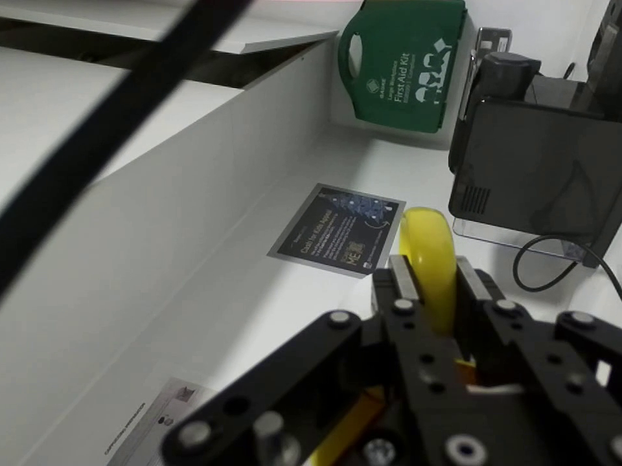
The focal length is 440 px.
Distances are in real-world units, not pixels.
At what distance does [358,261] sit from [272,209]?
0.253m

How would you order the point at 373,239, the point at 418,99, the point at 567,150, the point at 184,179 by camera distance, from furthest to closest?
the point at 418,99 → the point at 373,239 → the point at 184,179 → the point at 567,150

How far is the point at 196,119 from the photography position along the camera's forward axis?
0.697 m

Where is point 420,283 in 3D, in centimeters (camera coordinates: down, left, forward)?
(1.8, -3.8, 15.1)

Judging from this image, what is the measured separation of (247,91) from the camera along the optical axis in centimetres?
83.7

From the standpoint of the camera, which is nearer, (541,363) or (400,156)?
(541,363)

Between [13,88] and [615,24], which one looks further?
[13,88]

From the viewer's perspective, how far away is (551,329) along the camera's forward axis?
0.114m

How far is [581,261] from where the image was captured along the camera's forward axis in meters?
0.662

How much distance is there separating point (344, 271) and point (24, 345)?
1.683ft

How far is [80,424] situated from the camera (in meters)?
0.585

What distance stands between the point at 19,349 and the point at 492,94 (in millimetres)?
638

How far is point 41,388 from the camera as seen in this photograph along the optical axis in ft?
1.751

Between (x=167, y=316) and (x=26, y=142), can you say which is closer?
(x=26, y=142)

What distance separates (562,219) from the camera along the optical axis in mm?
626

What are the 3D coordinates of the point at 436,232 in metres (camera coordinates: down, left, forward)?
(0.000, -0.047, 0.162)

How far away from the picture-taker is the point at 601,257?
0.634m

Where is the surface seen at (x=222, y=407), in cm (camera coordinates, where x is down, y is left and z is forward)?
(3.5, 1.7, 9.0)

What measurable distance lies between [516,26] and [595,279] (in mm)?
774

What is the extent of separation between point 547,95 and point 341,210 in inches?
20.25

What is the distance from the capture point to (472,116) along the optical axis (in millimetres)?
594

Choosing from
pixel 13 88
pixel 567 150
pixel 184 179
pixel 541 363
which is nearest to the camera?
pixel 541 363

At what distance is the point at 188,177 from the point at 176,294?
20.6 centimetres
